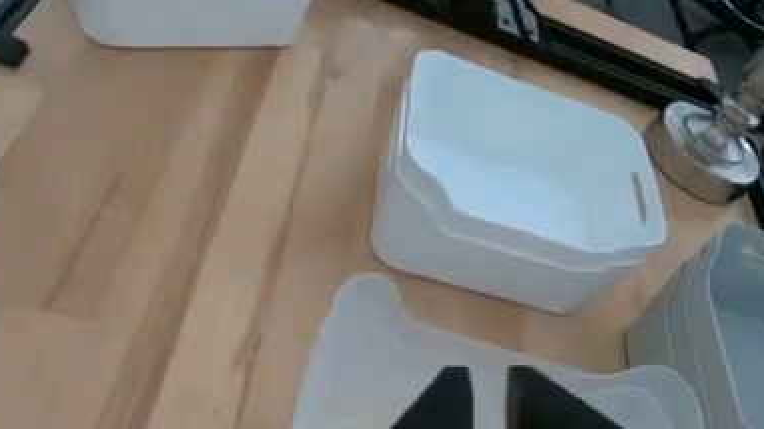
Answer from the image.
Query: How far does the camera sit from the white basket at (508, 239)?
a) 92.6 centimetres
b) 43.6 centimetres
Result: b
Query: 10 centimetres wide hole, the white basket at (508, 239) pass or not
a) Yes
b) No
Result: b
